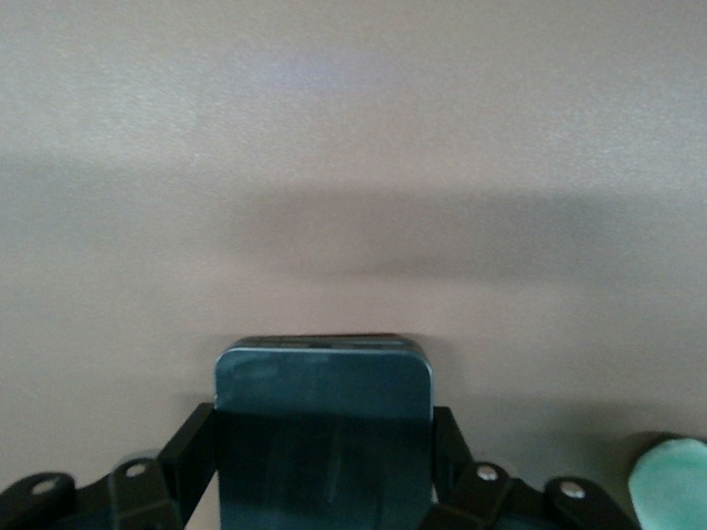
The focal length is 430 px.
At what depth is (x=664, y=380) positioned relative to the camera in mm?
159

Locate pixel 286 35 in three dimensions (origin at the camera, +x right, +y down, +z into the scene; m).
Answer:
(-0.022, -0.072, 0.133)

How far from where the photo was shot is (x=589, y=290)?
15.2cm

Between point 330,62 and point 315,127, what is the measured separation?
2.1cm

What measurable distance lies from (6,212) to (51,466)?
99 mm

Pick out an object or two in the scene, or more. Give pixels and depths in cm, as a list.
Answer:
- dark phone [322, 431]: 14.2 cm

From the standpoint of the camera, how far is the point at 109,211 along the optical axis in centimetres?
14.5

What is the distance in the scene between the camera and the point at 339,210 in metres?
0.145

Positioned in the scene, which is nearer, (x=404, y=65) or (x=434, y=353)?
(x=404, y=65)

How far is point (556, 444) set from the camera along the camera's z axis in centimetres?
16.5

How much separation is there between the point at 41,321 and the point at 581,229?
19.5 cm

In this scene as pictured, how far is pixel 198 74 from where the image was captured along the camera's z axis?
13.5 cm

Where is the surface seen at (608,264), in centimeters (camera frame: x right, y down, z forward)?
(8.9, -0.1, 15.0)

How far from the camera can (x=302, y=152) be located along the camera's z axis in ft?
0.462

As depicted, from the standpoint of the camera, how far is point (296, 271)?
150 mm

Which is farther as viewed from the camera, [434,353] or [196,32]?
[434,353]
